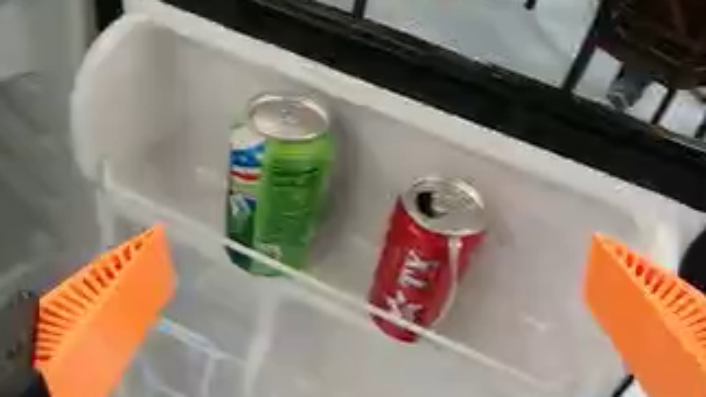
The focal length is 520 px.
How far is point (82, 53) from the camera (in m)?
0.413
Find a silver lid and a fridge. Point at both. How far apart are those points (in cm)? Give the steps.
Silver lid: pixel (443, 205), depth ≈ 32.4 cm
Fridge: pixel (5, 38), depth ≈ 44.7 cm
Difference across the image ≈ 38.3 cm
Depth difference = 44.7 - 32.4 = 12.3 cm
Distance = √(difference across the image² + depth difference²) = √(38.3² + 12.3²) = 40.2 cm
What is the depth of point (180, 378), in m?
0.477
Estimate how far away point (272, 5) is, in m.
0.334
